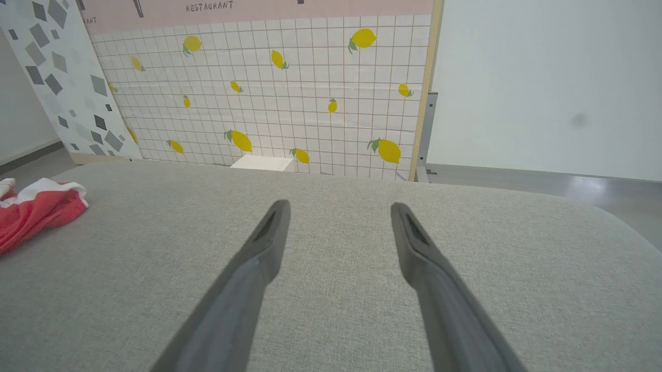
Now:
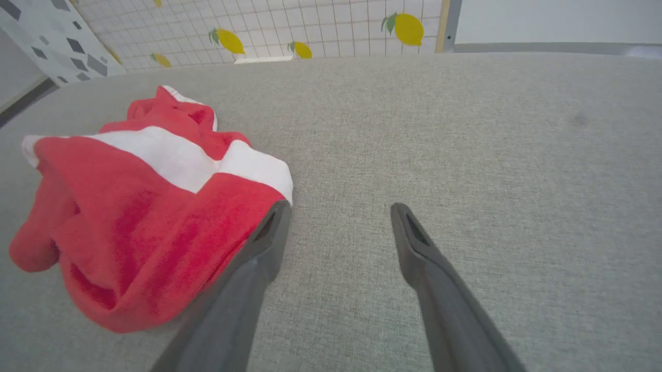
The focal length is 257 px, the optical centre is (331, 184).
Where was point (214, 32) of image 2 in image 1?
[229, 132]
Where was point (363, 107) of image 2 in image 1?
[352, 221]
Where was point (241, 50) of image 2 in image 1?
[249, 149]
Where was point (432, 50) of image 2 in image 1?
[407, 167]
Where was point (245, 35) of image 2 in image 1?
[255, 138]
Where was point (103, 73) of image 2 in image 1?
[117, 148]
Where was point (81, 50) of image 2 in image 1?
[104, 127]
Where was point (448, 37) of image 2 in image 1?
[420, 158]
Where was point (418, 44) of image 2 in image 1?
[396, 162]
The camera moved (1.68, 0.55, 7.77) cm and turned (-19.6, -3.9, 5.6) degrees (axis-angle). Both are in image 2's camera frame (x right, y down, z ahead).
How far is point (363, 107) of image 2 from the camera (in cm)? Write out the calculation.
Same point in image 1: (352, 221)
Lens distortion: small
Without the rotation = (352, 221) rotated by (19.6, 3.9, -5.6) degrees = (369, 129)
Parallax in y = 129 - 107 = 22 px
Pixels from centre = 129 - 184 = -55 px
Depth = (focal length × move down - pixels from centre × move ahead) / parallax = (257 × 0.55 - (-55) × 7.77) / 22 = (141.35 - (-427.35)) / 22 = 568.7 / 22 = 25.9 cm
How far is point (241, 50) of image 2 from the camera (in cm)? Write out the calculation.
Same point in image 1: (249, 149)
Lens distortion: small
Without the rotation = (249, 149) rotated by (19.6, 3.9, -5.6) degrees = (253, 62)
Parallax in x = 253 - 241 = 12 px
Pixels from centre = 253 - 331 = -78 px
Depth = (focal length × move right - pixels from centre × move ahead) / parallax = (257 × 1.68 - (-78) × 7.77) / 12 = (431.76 - (-606.06)) / 12 = 1037.82 / 12 = 86.5 cm
